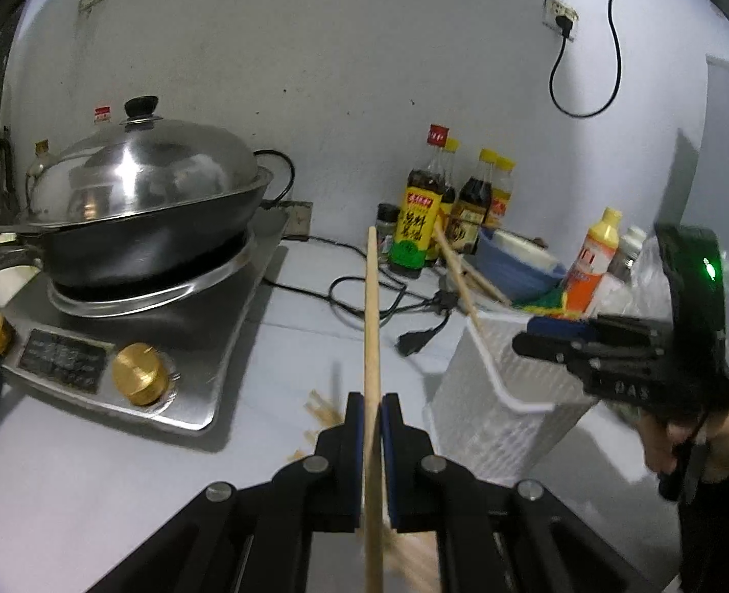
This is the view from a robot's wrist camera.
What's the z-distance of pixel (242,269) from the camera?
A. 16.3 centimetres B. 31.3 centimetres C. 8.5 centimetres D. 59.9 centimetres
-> B
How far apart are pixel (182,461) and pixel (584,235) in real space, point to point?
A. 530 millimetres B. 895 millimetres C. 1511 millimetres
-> B
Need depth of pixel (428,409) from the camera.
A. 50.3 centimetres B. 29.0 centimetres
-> B
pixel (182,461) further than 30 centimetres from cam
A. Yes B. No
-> B
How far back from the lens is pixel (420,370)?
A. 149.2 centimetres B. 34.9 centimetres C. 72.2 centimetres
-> B
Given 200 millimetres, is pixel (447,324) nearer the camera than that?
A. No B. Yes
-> A
